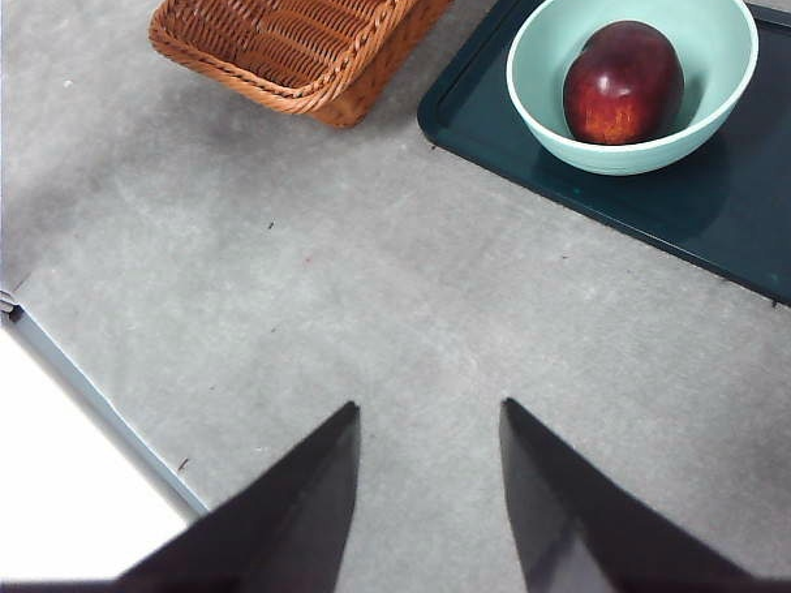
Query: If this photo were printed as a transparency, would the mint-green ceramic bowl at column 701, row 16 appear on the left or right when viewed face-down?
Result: left
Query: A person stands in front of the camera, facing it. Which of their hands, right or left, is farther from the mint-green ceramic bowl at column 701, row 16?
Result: right
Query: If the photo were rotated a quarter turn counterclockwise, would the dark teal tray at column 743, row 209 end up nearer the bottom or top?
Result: top
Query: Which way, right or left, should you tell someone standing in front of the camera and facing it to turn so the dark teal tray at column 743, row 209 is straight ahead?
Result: left
